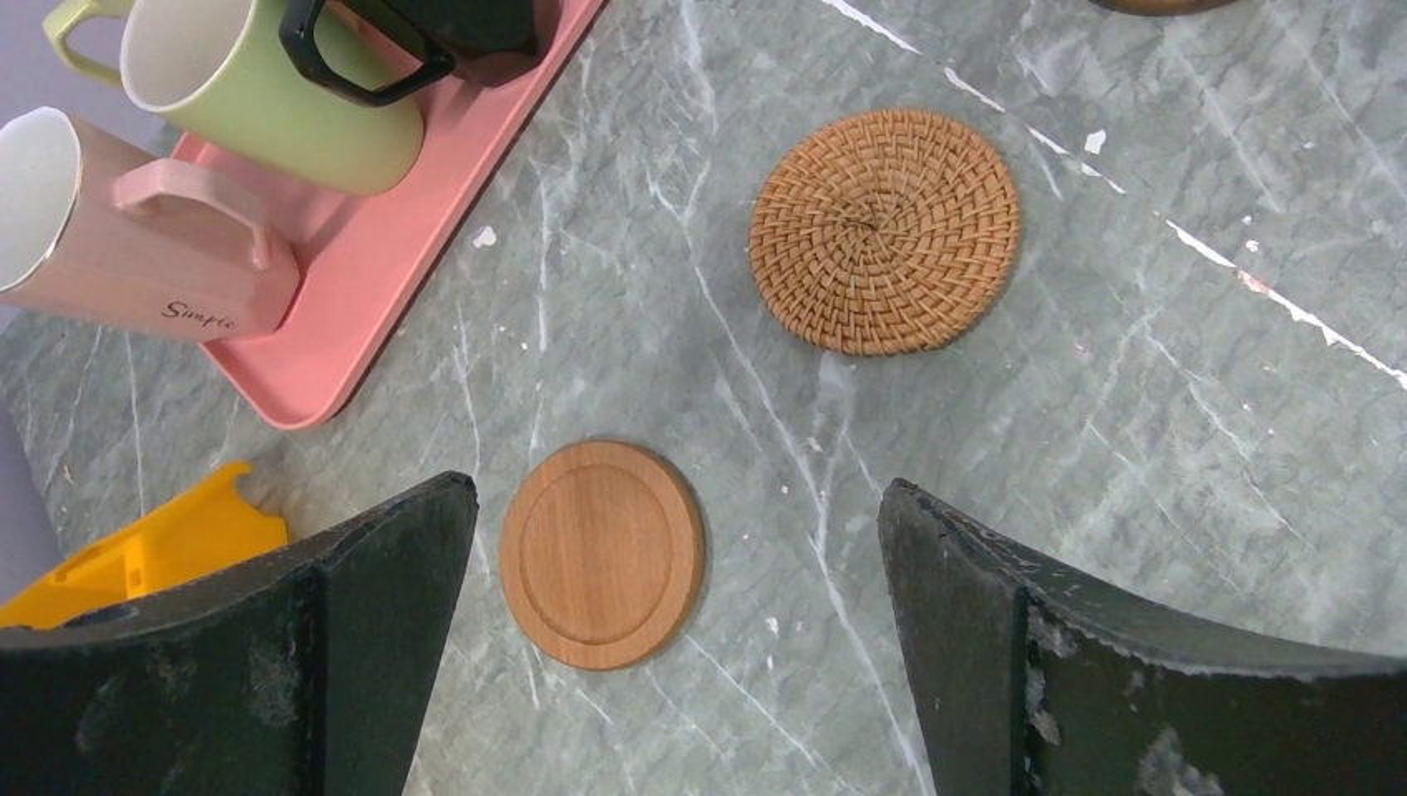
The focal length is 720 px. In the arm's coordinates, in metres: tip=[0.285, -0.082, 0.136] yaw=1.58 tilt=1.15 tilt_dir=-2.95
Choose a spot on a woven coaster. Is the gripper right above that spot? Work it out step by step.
Woven coaster: at (886, 219)
Where the gripper would land: (814, 523)
Error right in the picture ≈ 0.032 m
Error up in the picture ≈ 0.111 m
Picture right, in the arm's axes = (cos(yaw), sin(yaw)) = (cos(1.58), sin(1.58)) = (-0.009, 1.000)
Picture up, in the arm's axes = (-sin(yaw), cos(yaw)) = (-1.000, -0.009)
Move = error right × picture right + error up × picture up = 0.032 × (-0.009, 1.000) + 0.111 × (-1.000, -0.009) = (-0.111, 0.031) m
New position = tip + move = (0.285, -0.082) + (-0.111, 0.031) = (0.174, -0.051) m
Length of the move = √((-0.111)² + 0.031²) = 0.115 m
Lined up (within 0.02 m)? 0.115 ≥ 0.02, so no
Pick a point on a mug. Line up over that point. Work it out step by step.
Mug: at (143, 249)
Where the gripper would land: (814, 523)
Error right in the picture ≈ -0.261 m
Error up in the picture ≈ 0.111 m
Picture right, in the arm's axes = (cos(yaw), sin(yaw)) = (cos(1.58), sin(1.58)) = (-0.009, 1.000)
Picture up, in the arm's axes = (-sin(yaw), cos(yaw)) = (-1.000, -0.009)
Move = error right × picture right + error up × picture up = -0.261 × (-0.009, 1.000) + 0.111 × (-1.000, -0.009) = (-0.109, -0.262) m
New position = tip + move = (0.285, -0.082) + (-0.109, -0.262) = (0.176, -0.344) m
Length of the move = √((-0.109)² + (-0.262)²) = 0.284 m
Lined up already (within 0.02 m)? 0.284 ≥ 0.02, so no
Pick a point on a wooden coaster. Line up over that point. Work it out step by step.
Wooden coaster: at (603, 526)
Where the gripper would land: (814, 523)
Error right in the picture ≈ -0.083 m
Error up in the picture ≈ 0.000 m
Picture right, in the arm's axes = (cos(yaw), sin(yaw)) = (cos(1.58), sin(1.58)) = (-0.009, 1.000)
Picture up, in the arm's axes = (-sin(yaw), cos(yaw)) = (-1.000, -0.009)
Move = error right × picture right + error up × picture up = -0.083 × (-0.009, 1.000) + 0.000 × (-1.000, -0.009) = (0.001, -0.083) m
New position = tip + move = (0.285, -0.082) + (0.001, -0.083) = (0.286, -0.165) m
Length of the move = √(0.001² + (-0.083)²) = 0.083 m
Lined up already (within 0.02 m)? 0.083 ≥ 0.02, so no
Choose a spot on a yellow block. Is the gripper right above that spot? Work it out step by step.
Yellow block: at (208, 531)
Where the gripper would land: (814, 523)
Error right in the picture ≈ -0.258 m
Error up in the picture ≈ -0.003 m
Picture right, in the arm's axes = (cos(yaw), sin(yaw)) = (cos(1.58), sin(1.58)) = (-0.009, 1.000)
Picture up, in the arm's axes = (-sin(yaw), cos(yaw)) = (-1.000, -0.009)
Move = error right × picture right + error up × picture up = -0.258 × (-0.009, 1.000) + (-0.003) × (-1.000, -0.009) = (0.005, -0.258) m
New position = tip + move = (0.285, -0.082) + (0.005, -0.258) = (0.290, -0.340) m
Length of the move = √(0.005² + (-0.258)²) = 0.258 m
Lined up (within 0.02 m)? 0.258 ≥ 0.02, so no
